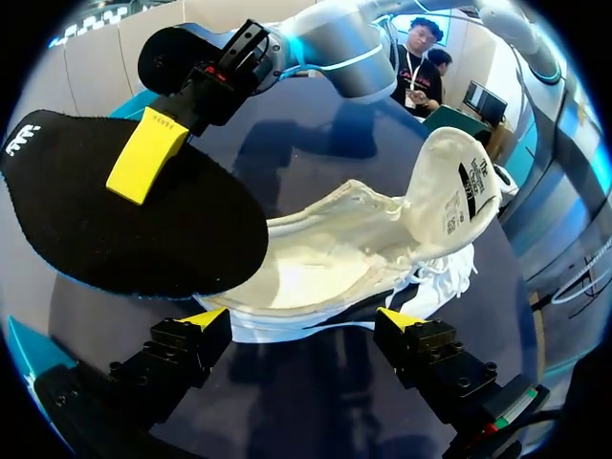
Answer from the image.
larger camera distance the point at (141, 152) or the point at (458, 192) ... the point at (458, 192)
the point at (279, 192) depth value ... 28 centimeters
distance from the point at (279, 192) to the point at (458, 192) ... 23 centimeters
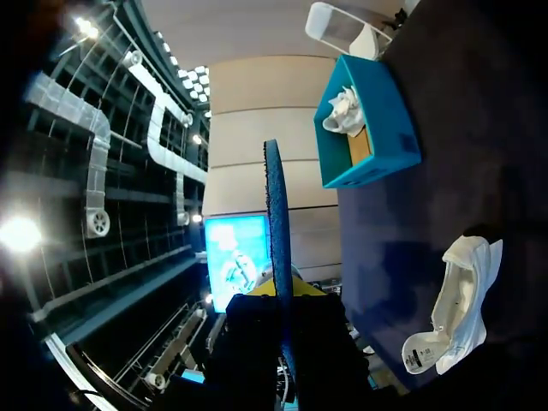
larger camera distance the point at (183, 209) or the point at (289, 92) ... the point at (183, 209)
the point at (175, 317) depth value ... 401 centimeters
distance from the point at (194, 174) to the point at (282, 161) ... 424 centimeters
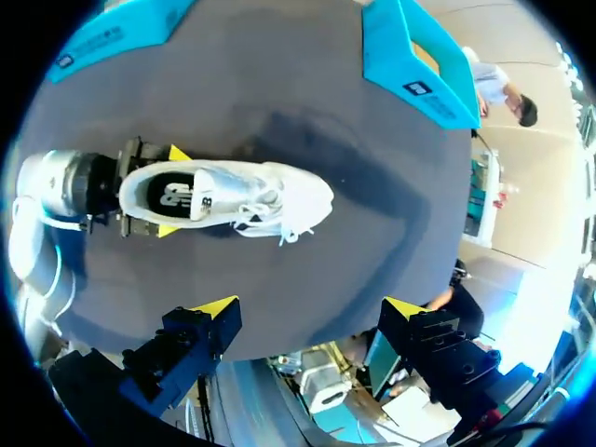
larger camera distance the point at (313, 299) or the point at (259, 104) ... the point at (313, 299)
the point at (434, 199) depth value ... 51 centimeters
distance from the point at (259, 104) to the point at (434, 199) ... 53 centimeters
